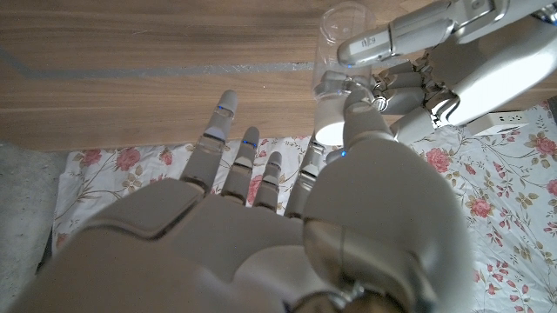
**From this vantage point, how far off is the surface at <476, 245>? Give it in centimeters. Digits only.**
56.5

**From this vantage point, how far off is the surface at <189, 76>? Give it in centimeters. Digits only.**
33.7

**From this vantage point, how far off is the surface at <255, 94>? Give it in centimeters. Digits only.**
40.0

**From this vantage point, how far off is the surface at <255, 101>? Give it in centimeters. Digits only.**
42.1

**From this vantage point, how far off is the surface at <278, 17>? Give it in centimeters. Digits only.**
26.7

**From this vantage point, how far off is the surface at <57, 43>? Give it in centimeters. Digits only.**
25.9

